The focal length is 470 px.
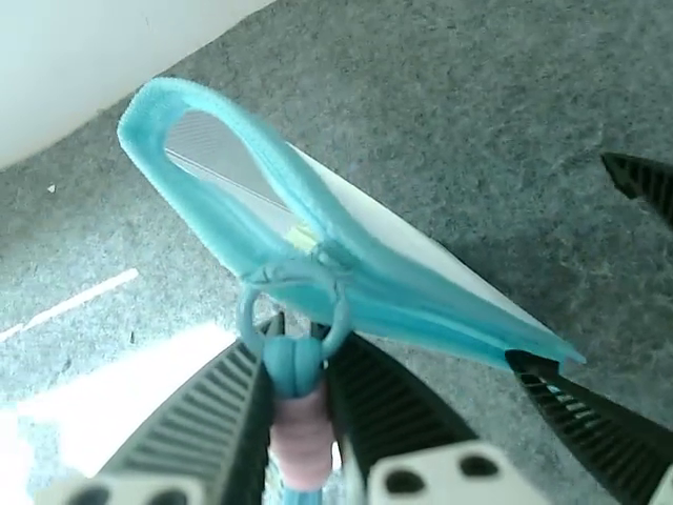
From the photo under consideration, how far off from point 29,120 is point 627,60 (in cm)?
48.2

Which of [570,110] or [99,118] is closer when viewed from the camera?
[570,110]

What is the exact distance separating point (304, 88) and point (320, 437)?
0.976 feet

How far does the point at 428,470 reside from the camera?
7.2cm

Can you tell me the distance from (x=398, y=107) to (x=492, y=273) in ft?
0.429

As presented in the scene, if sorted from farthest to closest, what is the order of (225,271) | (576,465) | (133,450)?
(225,271) → (576,465) → (133,450)

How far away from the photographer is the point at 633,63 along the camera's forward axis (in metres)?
0.284

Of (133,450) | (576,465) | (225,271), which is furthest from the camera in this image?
(225,271)

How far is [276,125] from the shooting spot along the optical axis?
364 mm

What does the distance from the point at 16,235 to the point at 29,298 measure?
0.209ft

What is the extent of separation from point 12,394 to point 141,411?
0.146 metres

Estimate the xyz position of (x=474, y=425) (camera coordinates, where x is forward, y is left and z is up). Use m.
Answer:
(0.296, -0.086, -0.105)

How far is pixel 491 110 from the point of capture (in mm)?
309

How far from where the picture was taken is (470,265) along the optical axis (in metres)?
0.305

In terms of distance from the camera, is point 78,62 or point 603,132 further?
point 78,62

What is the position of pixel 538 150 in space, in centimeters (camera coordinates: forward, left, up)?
(29.7, -12.6, 6.6)

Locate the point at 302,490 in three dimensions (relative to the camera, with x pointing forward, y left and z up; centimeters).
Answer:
(12.2, 0.9, -6.0)

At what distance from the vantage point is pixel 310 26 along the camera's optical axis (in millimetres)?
362

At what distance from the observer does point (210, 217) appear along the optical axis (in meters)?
0.135

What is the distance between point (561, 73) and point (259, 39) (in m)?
0.224

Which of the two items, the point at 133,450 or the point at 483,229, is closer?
the point at 133,450

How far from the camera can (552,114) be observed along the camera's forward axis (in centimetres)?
29.6

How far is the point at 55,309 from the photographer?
42.1cm
